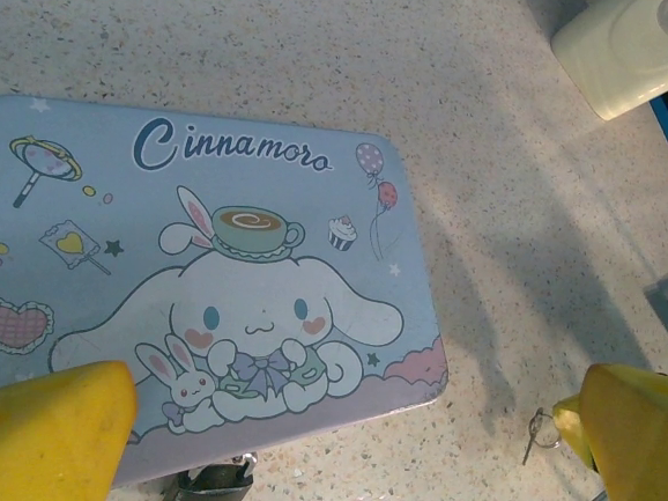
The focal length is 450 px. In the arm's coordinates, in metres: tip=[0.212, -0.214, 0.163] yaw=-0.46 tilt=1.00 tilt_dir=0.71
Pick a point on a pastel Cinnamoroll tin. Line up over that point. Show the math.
Pastel Cinnamoroll tin: at (210, 223)
Going straight down, the gripper lands at: (241, 400)
Gap right in the image ≈ -0.018 m
Gap up in the image ≈ 0.061 m
Image right, in the arm's axes = (cos(yaw), sin(yaw)) = (cos(-0.46), sin(-0.46)) = (0.896, -0.444)
Image up, in the arm's axes = (-sin(yaw), cos(yaw)) = (0.444, 0.896)
Move = gap right × image right + gap up × image up = -0.018 × (0.896, -0.444) + 0.061 × (0.444, 0.896) = (0.011, 0.063) m
New position = tip + move = (0.212, -0.214) + (0.011, 0.063) = (0.223, -0.151) m
Length of the move = √(0.011² + 0.063²) = 0.064 m
Lined up already (within 0.02 m)? 0.064 ≥ 0.02, so no
